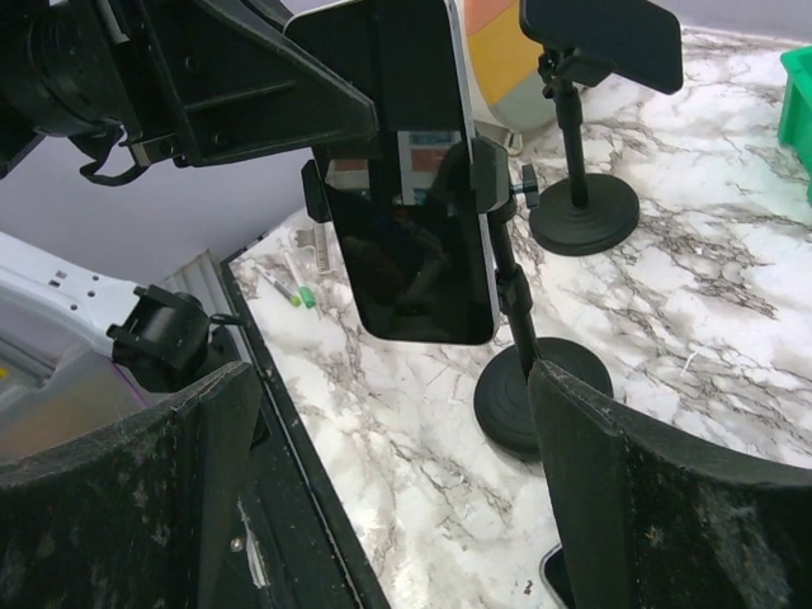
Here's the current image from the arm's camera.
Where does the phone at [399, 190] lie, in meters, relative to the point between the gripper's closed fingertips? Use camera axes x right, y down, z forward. 0.002, -0.065, 0.045
